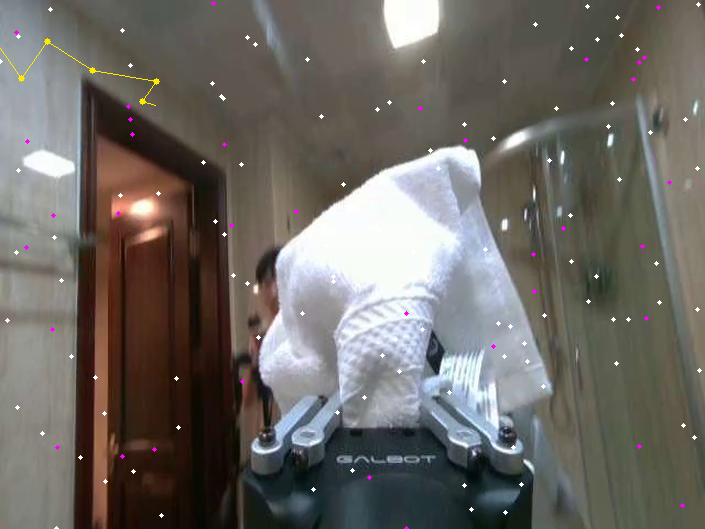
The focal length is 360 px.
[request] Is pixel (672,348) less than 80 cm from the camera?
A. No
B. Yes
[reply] A.
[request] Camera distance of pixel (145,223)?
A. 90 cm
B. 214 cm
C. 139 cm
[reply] B.
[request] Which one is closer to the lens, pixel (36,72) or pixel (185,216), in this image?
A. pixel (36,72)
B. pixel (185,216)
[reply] A.
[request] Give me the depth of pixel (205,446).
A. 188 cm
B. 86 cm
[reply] A.
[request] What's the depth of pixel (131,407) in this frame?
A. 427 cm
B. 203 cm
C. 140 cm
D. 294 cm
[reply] B.
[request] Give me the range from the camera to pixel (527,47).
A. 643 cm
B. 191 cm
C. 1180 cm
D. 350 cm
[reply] B.
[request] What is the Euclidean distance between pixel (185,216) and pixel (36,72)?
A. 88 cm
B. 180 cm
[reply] A.
